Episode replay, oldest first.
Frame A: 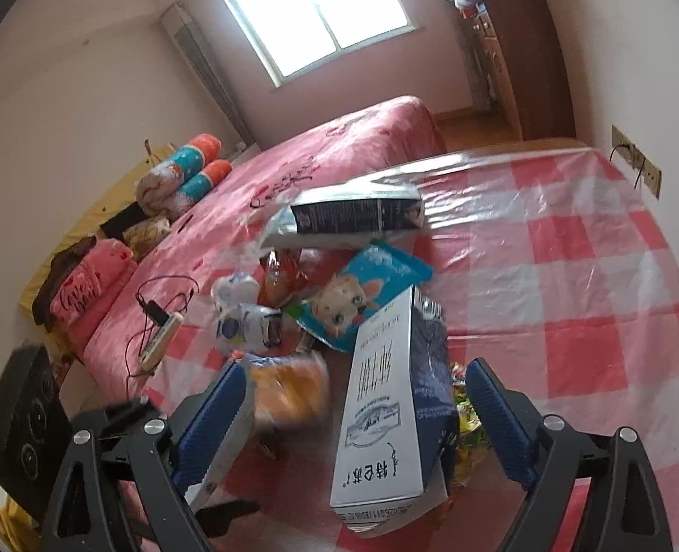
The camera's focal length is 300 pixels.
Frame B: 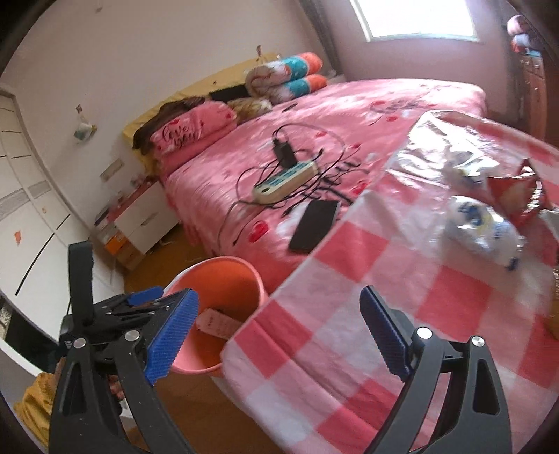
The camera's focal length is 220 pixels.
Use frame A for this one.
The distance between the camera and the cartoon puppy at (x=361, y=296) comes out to 227 mm.
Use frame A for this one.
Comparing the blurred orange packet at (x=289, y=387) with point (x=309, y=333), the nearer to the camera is the blurred orange packet at (x=289, y=387).
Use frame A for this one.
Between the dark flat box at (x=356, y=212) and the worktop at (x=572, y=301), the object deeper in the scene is the dark flat box.
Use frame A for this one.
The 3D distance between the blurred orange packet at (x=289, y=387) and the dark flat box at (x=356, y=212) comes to 177 mm.
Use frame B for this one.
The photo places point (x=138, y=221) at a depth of 1422 mm.
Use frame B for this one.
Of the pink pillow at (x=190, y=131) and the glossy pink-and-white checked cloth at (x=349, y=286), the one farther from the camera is the pink pillow.
